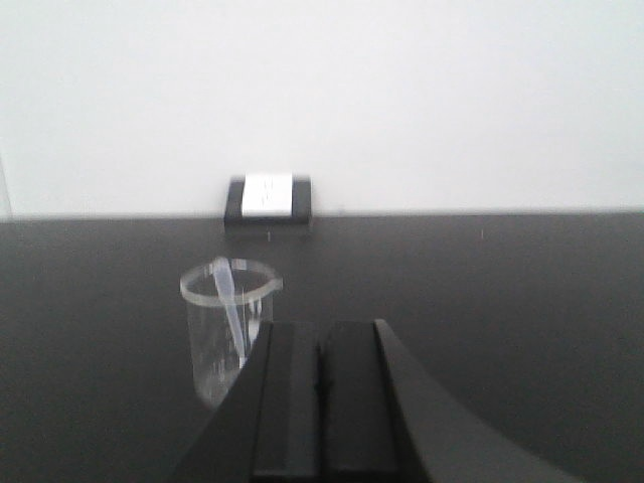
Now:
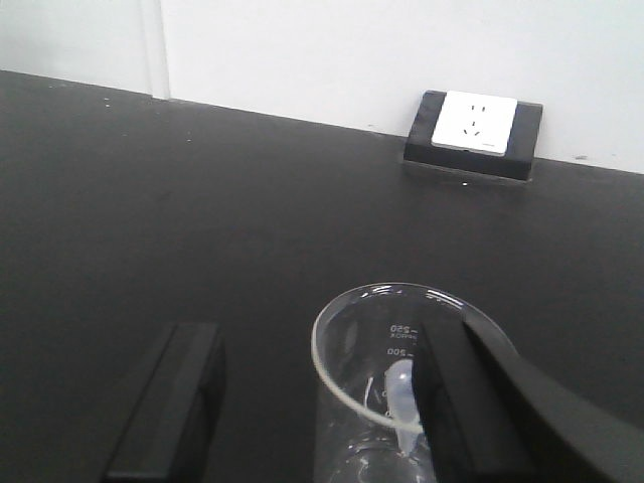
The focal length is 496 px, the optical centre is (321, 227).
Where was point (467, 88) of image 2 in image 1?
[259, 171]
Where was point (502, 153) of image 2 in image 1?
[290, 212]
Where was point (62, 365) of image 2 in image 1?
[1, 388]
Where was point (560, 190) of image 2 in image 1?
[330, 230]
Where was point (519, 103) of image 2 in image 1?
[294, 175]
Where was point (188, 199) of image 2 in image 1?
[58, 281]
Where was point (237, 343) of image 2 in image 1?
[127, 350]
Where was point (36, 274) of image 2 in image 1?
out of view
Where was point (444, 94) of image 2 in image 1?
[244, 177]
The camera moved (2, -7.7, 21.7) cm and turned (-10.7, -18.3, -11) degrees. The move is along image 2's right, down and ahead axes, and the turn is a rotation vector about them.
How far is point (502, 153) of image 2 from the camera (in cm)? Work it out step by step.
Match in image 1: (290, 212)
Lens distortion: small
With the camera's turn undone = (290, 212) rotated by (10.7, 18.3, 11) degrees = (465, 125)
Shift in x = 465 - 502 = -37 px
Pixels from centre = 465 - 321 = 144 px
Depth = (focal length * move right - pixels from centre * move ahead) / shift = (496 * 2 - 144 * 21.7) / (-37) = (992 - 3124.8) / (-37) = -2132.8 / (-37) = 57.6 cm
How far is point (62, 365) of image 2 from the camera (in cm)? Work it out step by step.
Match in image 1: (1, 388)
Lens distortion: small
With the camera's turn undone = (1, 388) rotated by (10.7, 18.3, 11) degrees = (186, 236)
Shift in y = 236 - 365 = -129 px
Pixels from centre = 236 - 227 = 9 px
Depth = (focal length * move down - pixels from centre * move ahead) / shift = (496 * (-7.7) - 9 * 21.7) / (-129) = (-3819.2 - 195.3) / (-129) = -4014.5 / (-129) = 31.1 cm
